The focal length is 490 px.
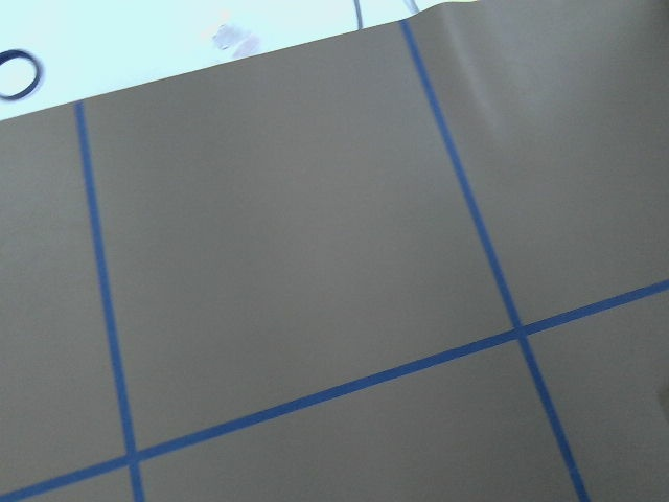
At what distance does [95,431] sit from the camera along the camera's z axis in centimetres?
47.2

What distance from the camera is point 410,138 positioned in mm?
558

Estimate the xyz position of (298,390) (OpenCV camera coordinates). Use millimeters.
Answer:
(-36, 137, 484)

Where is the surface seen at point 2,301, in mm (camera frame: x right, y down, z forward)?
(-347, 51, 505)

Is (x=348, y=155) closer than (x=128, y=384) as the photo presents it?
No

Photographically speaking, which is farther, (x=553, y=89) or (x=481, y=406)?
(x=553, y=89)

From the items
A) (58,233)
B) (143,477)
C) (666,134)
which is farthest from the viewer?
(666,134)

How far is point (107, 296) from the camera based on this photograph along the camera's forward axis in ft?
1.66

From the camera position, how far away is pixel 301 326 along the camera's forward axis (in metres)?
0.50

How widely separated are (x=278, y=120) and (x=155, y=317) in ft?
0.85

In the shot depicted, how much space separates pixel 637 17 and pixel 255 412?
2.154 feet

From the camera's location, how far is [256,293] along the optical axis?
50.9 cm

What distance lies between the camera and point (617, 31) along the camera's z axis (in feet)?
1.97

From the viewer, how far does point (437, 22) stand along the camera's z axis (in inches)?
23.60

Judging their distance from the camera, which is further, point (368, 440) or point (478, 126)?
point (478, 126)

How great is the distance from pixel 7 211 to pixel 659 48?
788 mm

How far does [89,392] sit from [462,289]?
393mm

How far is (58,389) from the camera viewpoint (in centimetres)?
48.2

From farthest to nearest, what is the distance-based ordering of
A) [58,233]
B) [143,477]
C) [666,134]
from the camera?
1. [666,134]
2. [58,233]
3. [143,477]

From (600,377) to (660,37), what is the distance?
430 millimetres

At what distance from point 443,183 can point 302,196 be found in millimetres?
159

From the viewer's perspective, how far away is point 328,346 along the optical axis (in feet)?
1.63

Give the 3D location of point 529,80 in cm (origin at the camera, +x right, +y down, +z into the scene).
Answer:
(23.3, -20.7, 58.0)
